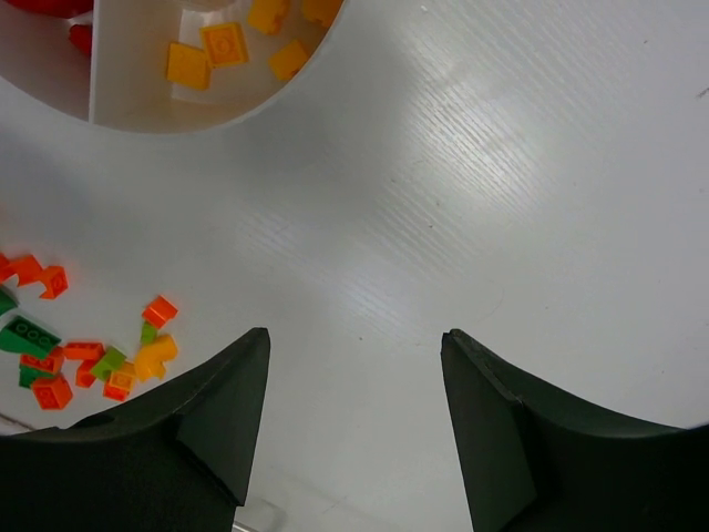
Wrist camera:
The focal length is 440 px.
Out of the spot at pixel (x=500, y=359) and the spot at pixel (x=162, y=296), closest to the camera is the spot at pixel (x=500, y=359).
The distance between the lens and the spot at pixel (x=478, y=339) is 306 mm.
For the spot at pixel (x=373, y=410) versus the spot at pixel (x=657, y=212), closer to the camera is the spot at pixel (x=657, y=212).
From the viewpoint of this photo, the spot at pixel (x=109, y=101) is 152 mm away.
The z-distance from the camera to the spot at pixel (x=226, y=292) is 288 mm.
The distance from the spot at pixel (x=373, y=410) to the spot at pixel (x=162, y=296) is 176 mm.
